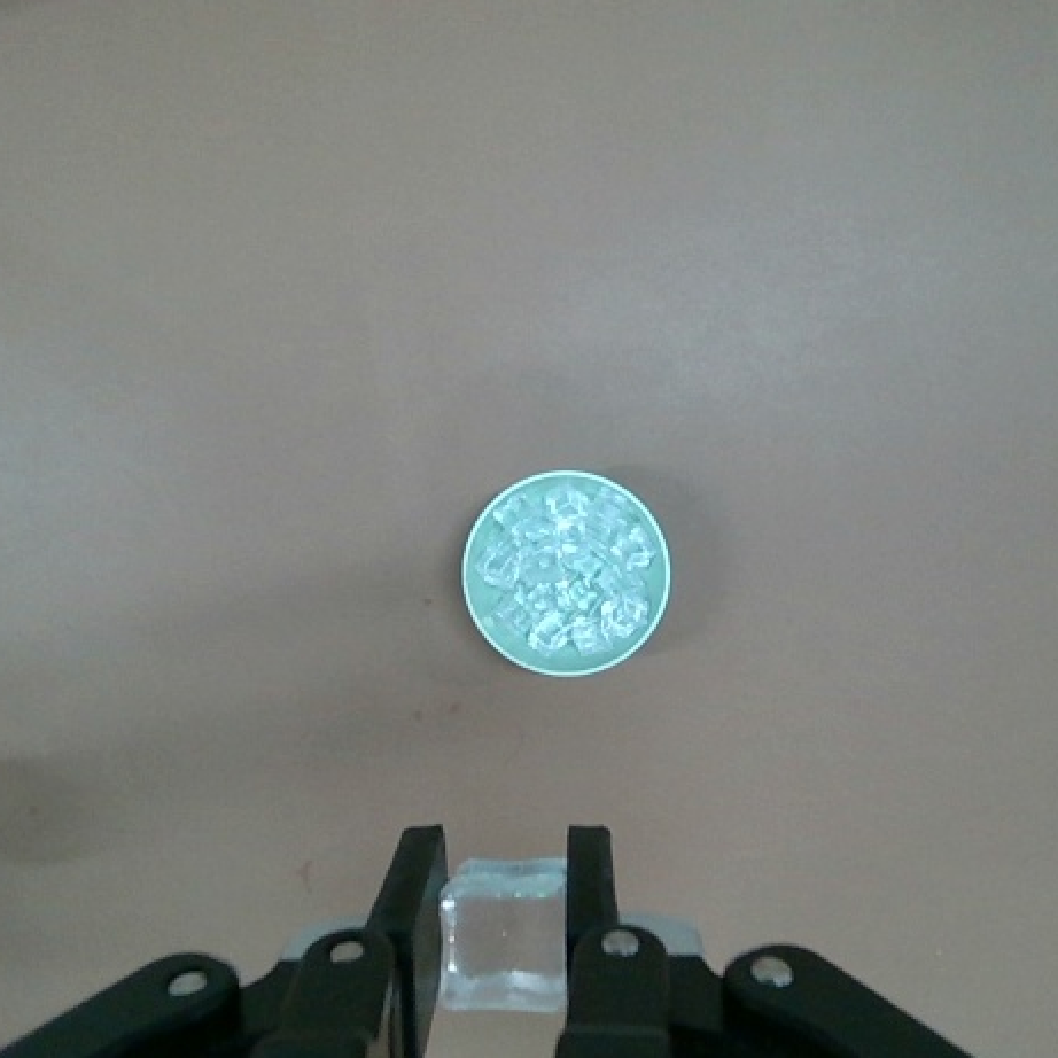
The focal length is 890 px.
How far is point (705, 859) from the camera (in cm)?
65.6
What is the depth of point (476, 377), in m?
0.611
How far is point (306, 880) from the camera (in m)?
0.667
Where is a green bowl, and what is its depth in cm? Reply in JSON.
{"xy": [483, 595], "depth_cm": 59.5}
